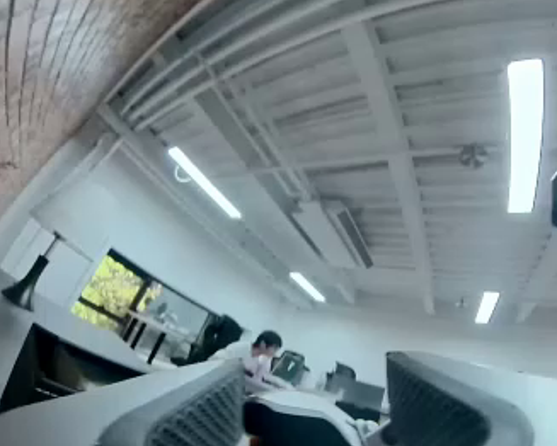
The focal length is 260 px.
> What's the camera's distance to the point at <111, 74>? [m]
1.515 m.
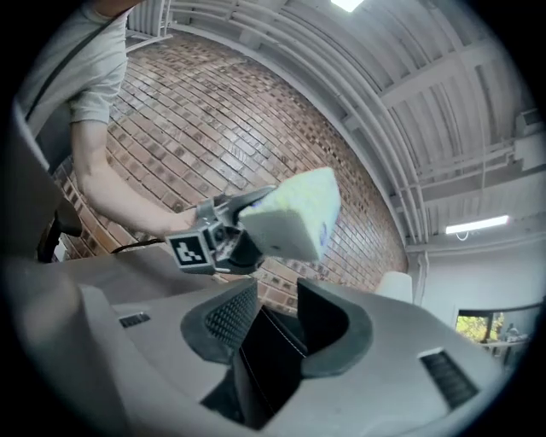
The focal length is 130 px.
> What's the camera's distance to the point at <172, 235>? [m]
0.125 m.
